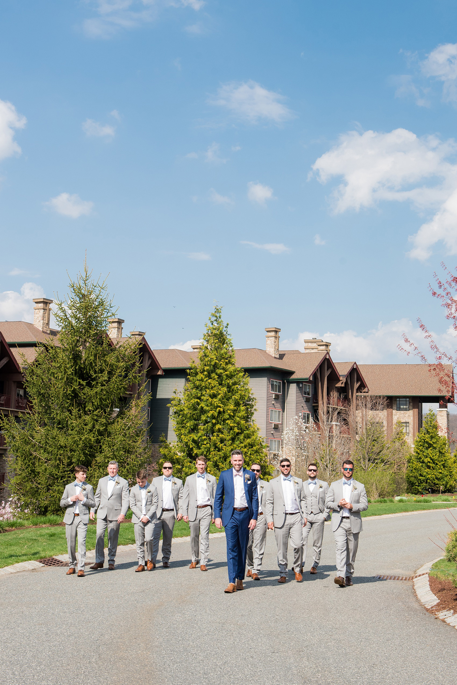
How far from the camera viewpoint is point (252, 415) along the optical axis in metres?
38.4

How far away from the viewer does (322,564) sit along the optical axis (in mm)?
14352

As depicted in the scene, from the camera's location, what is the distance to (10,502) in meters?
25.4

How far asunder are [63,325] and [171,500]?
470 inches

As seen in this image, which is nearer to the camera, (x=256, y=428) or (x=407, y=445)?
(x=256, y=428)

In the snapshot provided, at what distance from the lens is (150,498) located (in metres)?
13.2

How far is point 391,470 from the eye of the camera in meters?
46.8

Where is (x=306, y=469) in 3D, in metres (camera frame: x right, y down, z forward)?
(4.42, 7.23, 38.66)

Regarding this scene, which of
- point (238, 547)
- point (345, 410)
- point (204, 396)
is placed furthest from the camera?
point (345, 410)

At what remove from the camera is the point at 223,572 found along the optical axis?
12.8 metres

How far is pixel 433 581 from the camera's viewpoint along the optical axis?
1146cm

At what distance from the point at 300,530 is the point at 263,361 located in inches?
1489

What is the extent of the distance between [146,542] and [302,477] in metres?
25.1

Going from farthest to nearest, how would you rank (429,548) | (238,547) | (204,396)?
1. (204,396)
2. (429,548)
3. (238,547)

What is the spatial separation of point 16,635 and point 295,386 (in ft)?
146

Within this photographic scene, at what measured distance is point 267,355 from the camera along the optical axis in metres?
52.0

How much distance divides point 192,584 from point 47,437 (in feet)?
42.9

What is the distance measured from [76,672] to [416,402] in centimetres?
5957

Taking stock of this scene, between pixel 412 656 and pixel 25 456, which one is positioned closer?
pixel 412 656

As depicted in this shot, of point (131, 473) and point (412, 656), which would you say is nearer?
point (412, 656)

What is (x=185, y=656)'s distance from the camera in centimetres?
677

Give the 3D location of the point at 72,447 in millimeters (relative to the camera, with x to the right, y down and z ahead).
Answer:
(-5194, 3509, 22609)

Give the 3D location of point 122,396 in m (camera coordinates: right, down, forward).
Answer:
(-3.91, 1.99, 25.02)
